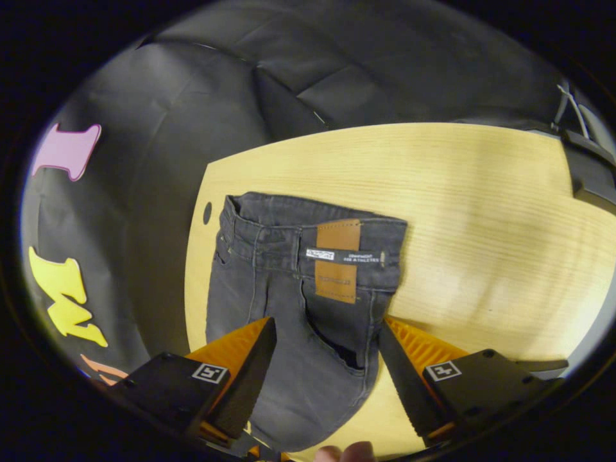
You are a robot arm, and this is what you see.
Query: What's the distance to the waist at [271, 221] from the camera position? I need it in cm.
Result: approximately 21.9 centimetres
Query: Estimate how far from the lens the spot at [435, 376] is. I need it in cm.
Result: approximately 5.1 centimetres
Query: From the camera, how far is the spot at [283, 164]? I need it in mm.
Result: approximately 254 millimetres
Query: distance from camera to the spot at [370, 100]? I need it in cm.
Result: approximately 58.8 centimetres
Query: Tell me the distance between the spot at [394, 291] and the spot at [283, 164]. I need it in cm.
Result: approximately 21.4 centimetres
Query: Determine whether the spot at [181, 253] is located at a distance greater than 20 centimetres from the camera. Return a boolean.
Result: true
